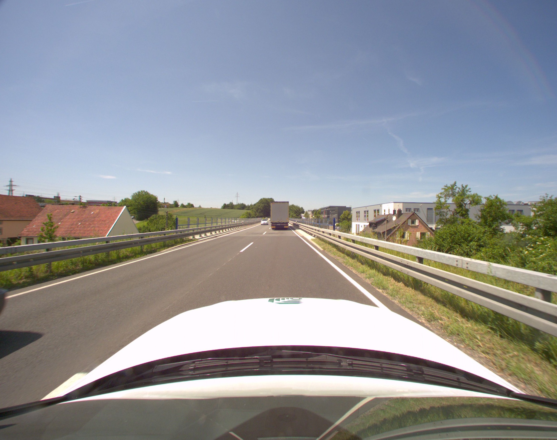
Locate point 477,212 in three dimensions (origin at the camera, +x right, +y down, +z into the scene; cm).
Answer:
(1598, -50, 1704)

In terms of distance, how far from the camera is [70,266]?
11.4 ft

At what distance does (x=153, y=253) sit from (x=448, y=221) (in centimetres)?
2448

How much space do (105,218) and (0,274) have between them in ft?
155

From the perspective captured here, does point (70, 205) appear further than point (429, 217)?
No

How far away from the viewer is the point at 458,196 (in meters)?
17.9

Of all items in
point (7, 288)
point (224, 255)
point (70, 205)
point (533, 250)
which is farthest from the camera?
point (70, 205)

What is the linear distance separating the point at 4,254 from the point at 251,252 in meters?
7.38

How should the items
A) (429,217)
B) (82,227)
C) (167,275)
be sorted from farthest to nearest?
1. (429,217)
2. (82,227)
3. (167,275)

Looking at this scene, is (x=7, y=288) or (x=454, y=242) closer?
(x=7, y=288)

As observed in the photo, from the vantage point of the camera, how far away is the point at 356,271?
6.16 meters

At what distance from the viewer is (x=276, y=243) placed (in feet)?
44.6

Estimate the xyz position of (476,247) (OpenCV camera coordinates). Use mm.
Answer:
(14198, 2047, 15261)

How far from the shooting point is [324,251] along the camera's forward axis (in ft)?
32.8

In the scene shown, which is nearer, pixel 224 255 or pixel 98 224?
pixel 224 255

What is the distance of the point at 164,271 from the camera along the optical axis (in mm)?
6361

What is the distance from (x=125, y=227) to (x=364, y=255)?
1932 inches

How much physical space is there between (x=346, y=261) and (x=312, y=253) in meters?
2.09

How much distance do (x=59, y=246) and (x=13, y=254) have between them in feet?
1.70

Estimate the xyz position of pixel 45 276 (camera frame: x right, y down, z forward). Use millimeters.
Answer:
(-3613, 867, 3183)

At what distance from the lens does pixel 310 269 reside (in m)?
6.26

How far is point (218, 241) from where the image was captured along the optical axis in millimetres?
15376

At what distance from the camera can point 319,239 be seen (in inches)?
565
